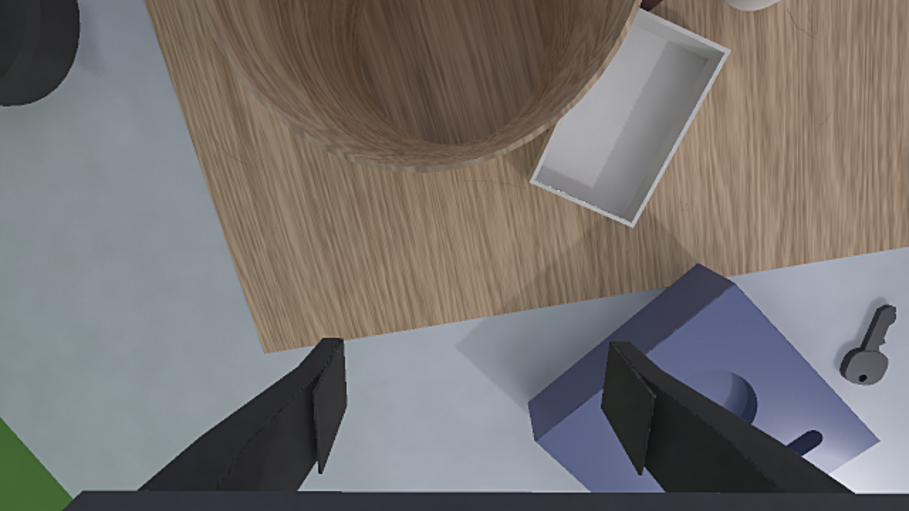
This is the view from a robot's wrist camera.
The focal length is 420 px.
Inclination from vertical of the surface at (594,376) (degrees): 0
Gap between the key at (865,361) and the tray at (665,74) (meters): 0.130
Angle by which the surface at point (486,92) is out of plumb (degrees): 90
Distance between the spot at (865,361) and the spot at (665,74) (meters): 0.172
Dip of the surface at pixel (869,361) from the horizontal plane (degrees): 0
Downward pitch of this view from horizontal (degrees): 75
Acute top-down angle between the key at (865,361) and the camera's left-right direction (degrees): 82
